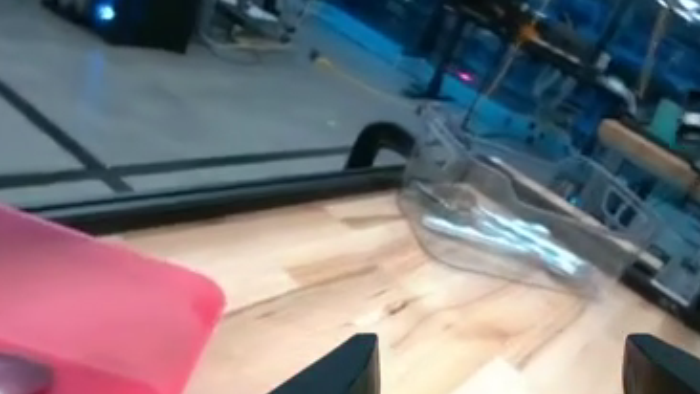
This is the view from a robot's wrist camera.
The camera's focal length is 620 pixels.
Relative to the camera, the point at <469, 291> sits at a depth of 55.0cm.
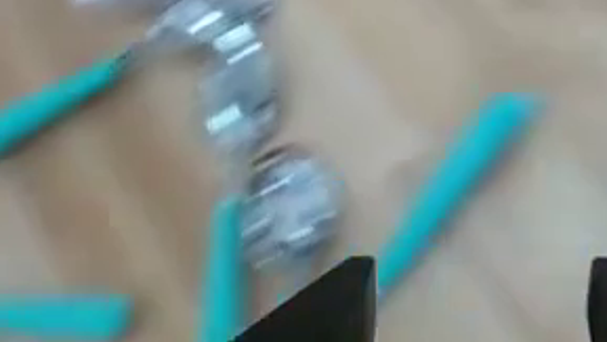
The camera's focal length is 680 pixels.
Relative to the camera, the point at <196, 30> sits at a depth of 36.0cm.
